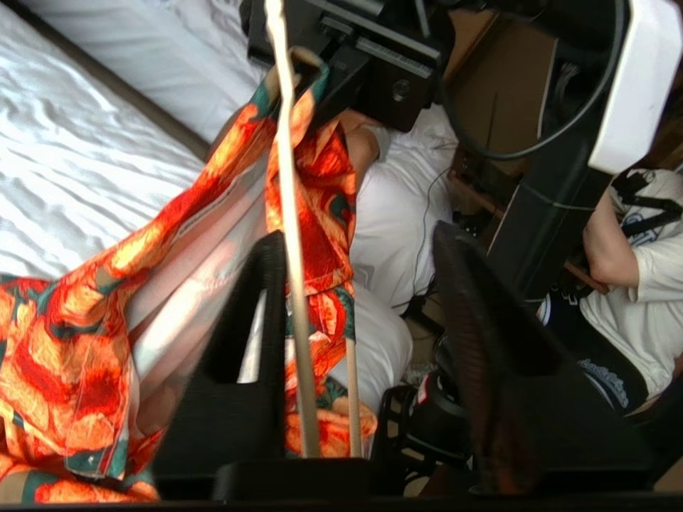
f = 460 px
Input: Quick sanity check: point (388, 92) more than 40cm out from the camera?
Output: No
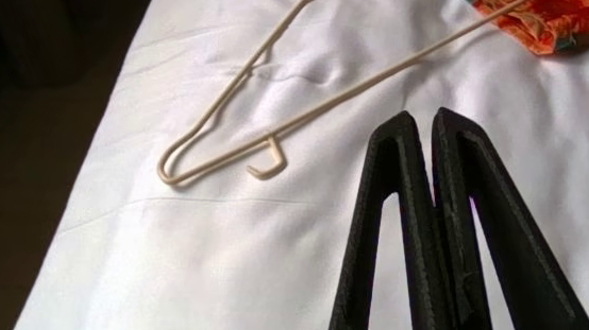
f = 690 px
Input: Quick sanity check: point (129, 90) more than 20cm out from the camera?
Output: Yes
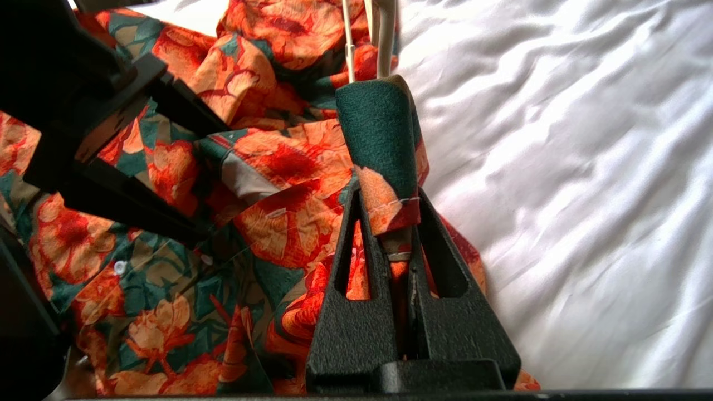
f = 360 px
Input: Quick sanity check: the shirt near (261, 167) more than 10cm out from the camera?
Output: Yes
